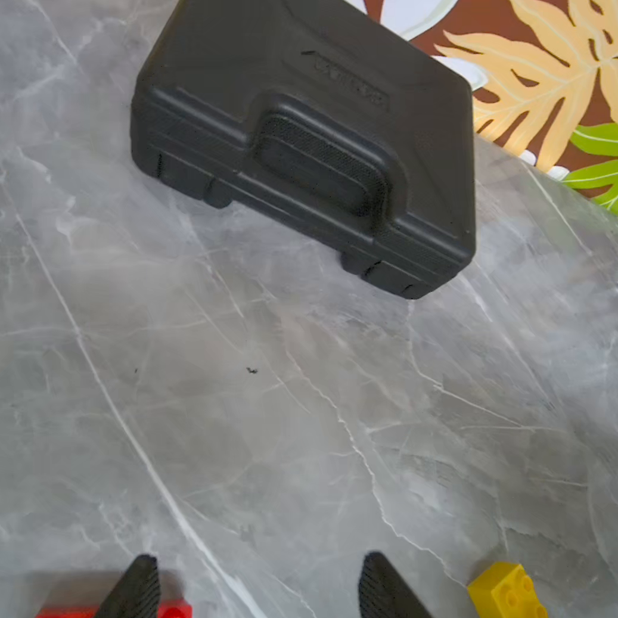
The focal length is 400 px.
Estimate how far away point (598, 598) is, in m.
0.286
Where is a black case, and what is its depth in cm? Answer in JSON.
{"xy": [295, 112], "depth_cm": 24.7}
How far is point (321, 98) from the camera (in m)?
0.255
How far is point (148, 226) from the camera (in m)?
0.257
